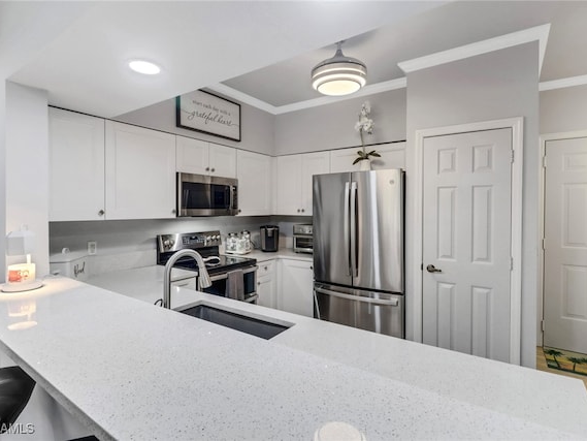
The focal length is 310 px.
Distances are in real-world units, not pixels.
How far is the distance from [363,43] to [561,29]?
1346mm

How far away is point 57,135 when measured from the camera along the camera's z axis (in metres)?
2.02

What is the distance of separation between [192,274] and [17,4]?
74.5 inches

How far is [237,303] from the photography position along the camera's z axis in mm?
1739

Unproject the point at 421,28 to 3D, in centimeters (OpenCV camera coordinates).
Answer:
(88, -133, 213)

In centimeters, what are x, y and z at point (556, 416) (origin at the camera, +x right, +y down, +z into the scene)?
(68, 50, 79)

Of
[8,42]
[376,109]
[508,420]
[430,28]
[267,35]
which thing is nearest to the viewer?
[508,420]

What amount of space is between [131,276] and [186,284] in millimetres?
430

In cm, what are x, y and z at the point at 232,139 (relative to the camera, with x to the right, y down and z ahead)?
(-67, -88, 337)

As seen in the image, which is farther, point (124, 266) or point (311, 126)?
point (311, 126)

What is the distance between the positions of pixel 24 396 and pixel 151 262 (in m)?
1.82

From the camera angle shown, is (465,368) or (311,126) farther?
(311,126)

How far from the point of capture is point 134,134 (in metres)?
2.47

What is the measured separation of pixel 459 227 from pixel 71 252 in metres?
2.96

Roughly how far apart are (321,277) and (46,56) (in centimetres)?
244

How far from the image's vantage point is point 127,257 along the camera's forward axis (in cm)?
266

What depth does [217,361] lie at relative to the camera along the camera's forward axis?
0.81 m

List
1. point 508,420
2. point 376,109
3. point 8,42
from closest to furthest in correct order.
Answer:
point 508,420 < point 8,42 < point 376,109

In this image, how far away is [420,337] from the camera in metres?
2.54

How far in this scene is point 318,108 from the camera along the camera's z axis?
3.66 m

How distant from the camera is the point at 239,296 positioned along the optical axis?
2915mm

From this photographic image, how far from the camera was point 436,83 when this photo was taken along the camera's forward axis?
249cm

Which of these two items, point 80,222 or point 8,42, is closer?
point 8,42
